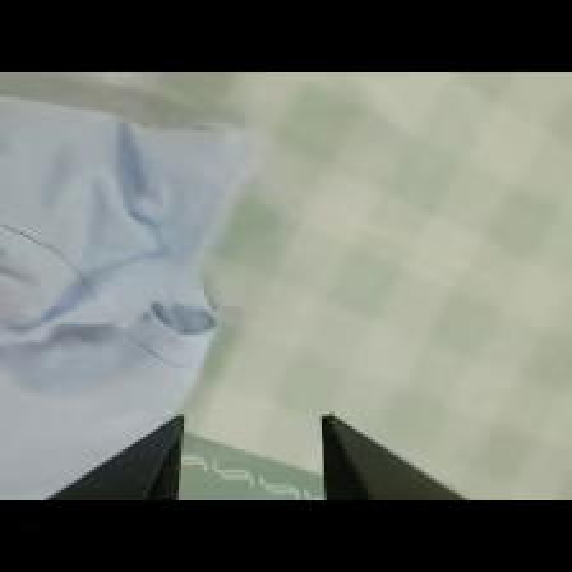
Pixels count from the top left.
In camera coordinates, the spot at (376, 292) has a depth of 0.39 meters.
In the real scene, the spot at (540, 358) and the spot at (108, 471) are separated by 0.37 meters, point to point.
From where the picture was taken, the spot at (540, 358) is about 0.42 meters away.
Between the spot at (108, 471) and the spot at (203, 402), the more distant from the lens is the spot at (203, 402).
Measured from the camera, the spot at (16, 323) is 0.36 meters away.
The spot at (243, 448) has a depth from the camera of 0.41 meters.
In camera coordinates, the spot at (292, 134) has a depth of 0.36 meters.
